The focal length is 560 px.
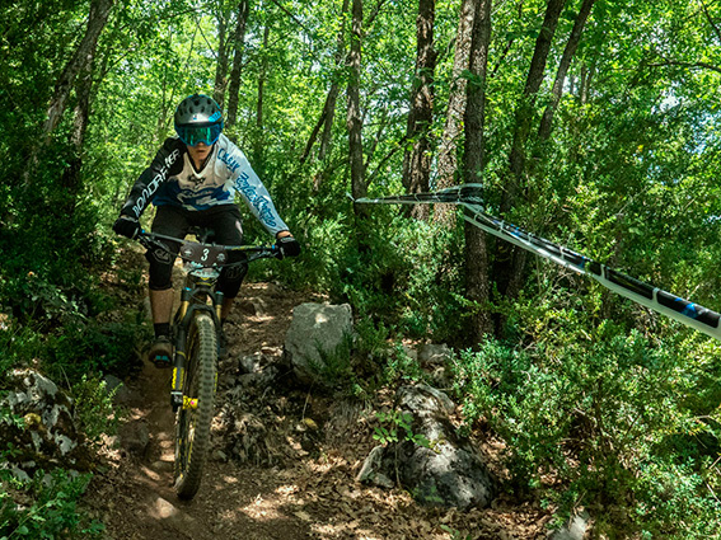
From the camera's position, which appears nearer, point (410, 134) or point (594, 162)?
point (594, 162)

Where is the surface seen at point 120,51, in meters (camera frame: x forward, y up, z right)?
(8.59, 3.30, -3.62)

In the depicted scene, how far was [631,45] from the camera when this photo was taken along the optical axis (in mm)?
13240

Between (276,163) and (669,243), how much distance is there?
23.3 ft

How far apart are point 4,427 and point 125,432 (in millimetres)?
1286

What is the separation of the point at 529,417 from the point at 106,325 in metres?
4.32

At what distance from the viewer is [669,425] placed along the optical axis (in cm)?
425

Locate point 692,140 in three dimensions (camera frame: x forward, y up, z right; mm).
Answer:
(9900, 2309, 5908)

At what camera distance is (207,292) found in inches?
178

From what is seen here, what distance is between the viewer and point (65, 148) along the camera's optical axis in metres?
5.98

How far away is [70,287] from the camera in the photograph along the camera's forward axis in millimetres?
5913

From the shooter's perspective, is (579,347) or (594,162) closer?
(579,347)

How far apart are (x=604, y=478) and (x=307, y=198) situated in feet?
24.5

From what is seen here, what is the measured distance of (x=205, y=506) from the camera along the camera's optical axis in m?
4.28

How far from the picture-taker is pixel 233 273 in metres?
4.86

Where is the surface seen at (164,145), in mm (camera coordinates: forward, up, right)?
(4795, 1050, -1649)

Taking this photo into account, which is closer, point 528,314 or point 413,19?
point 528,314

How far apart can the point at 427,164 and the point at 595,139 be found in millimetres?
3608

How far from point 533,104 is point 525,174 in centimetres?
89

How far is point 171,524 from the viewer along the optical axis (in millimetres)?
3886

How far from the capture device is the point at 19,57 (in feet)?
18.0

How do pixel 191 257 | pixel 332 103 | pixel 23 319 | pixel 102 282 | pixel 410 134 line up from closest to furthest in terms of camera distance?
pixel 191 257 → pixel 23 319 → pixel 102 282 → pixel 410 134 → pixel 332 103

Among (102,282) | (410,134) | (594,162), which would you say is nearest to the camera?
(594,162)
